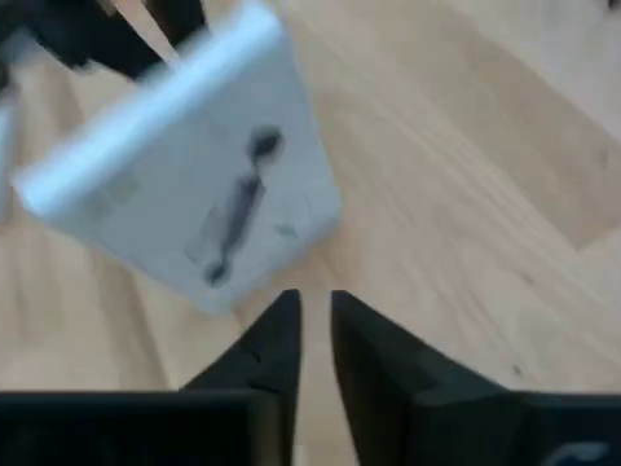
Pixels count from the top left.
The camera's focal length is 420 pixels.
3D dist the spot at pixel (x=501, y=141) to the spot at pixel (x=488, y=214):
0.040 m.
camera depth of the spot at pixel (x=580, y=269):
0.180 m.
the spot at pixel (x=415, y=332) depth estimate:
0.183 m.
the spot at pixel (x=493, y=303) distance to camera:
0.182 m.
